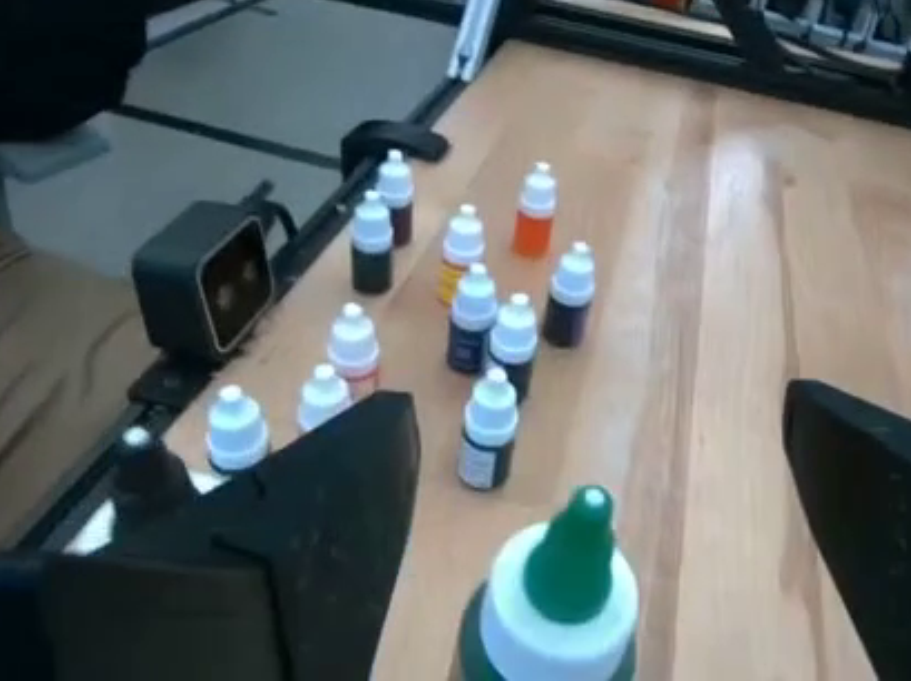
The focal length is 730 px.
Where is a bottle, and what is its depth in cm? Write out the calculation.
Position in the image: (549, 615)
Edges: (484, 584), (635, 584)
Size in pixels = 635 - 484 = 151 px
Physical size ≈ 2.7 cm
Distance = focal length × physical size / size in pixels = 730 × 2.7 / 151 = 13.1 cm
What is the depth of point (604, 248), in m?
0.388
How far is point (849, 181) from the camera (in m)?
0.499
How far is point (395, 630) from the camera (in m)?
0.211
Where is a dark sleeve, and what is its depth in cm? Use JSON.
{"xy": [5, 32], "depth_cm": 55.2}
